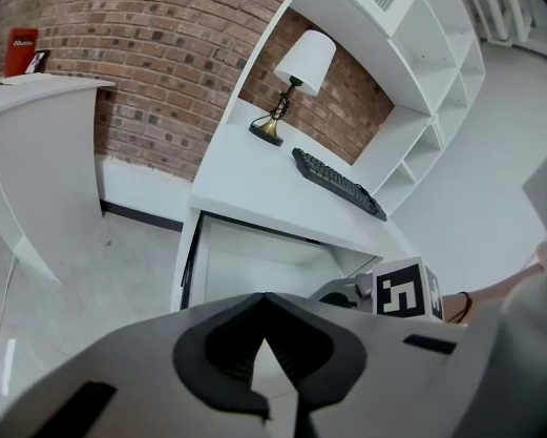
Input: Depth estimate for the surface at 163,150, please. Answer in inches. Round it. Just the number.
Output: 25
Input: Work out how far the surface at 346,287 is from the camera's viewpoint. Answer in inches. Round it. Just the number.
Output: 8
Input: Let me know the depth of the surface at 281,113. Answer in inches. Round it. Just the number.
Output: 19
